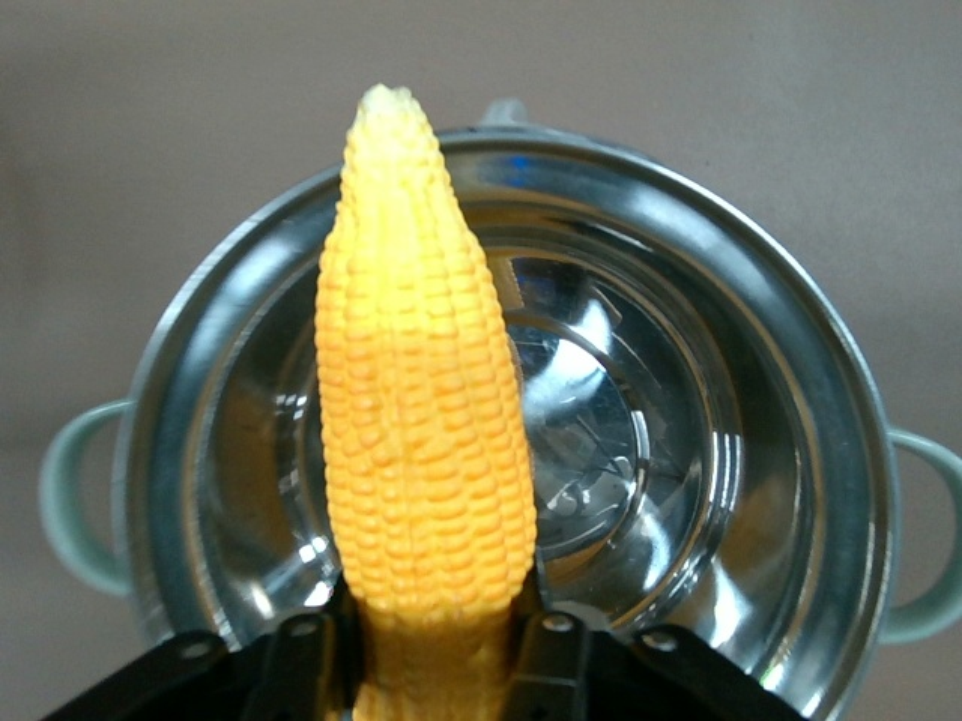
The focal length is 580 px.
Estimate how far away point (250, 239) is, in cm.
16.4
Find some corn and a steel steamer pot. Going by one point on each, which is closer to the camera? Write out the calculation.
Corn: at (426, 443), depth ≈ 11.5 cm
Steel steamer pot: at (713, 439), depth ≈ 23.7 cm
Comparison: 11.5 < 23.7
Answer: corn
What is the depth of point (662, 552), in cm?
24.4
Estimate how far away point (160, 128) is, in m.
0.31
